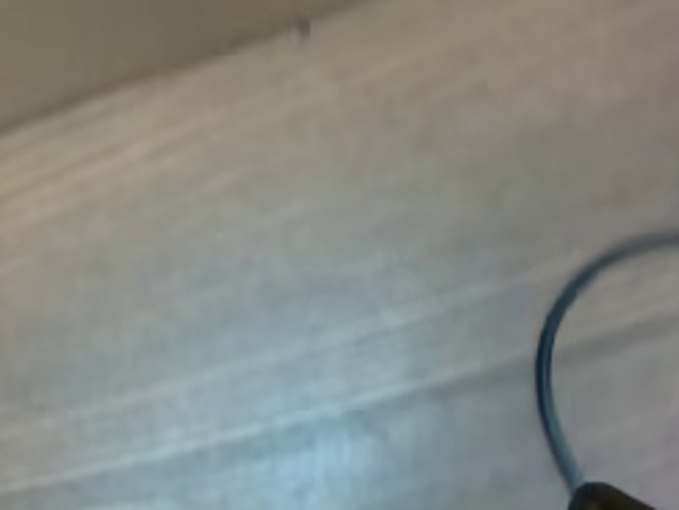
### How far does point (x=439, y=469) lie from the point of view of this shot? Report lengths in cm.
34.9 cm

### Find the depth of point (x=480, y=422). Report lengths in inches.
14.0 in

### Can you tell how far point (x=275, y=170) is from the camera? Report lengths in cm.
38.6 cm

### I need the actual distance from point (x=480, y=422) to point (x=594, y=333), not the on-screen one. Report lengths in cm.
5.4 cm

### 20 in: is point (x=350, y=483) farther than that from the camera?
no

